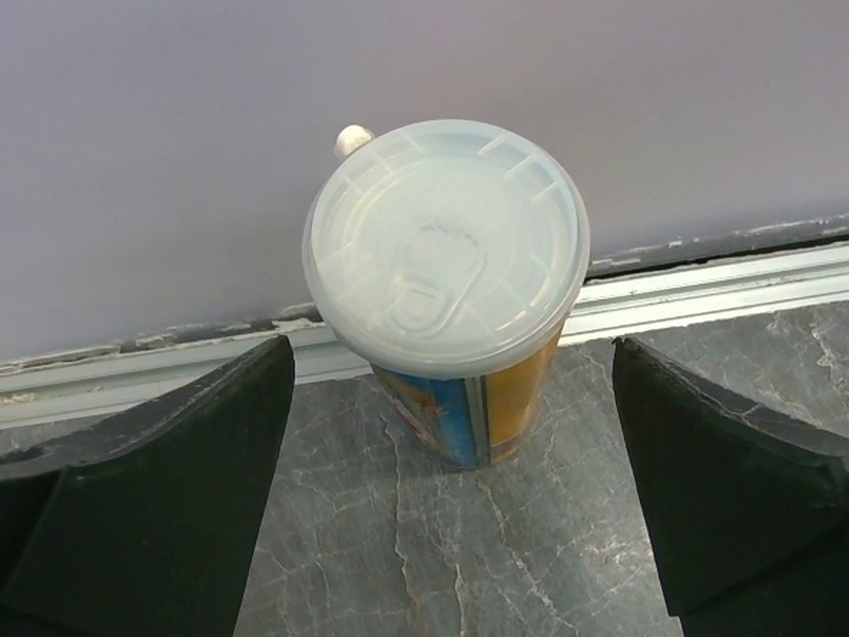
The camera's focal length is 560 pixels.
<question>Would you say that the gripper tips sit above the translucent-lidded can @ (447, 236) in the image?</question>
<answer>No.</answer>
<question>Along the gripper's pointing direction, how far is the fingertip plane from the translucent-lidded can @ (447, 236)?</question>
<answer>Close to 0.8 cm.</answer>
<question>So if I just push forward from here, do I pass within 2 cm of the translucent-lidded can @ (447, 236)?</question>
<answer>No.</answer>
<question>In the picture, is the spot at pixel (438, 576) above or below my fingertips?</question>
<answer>The spot at pixel (438, 576) appears below the fingertips in the picture.</answer>
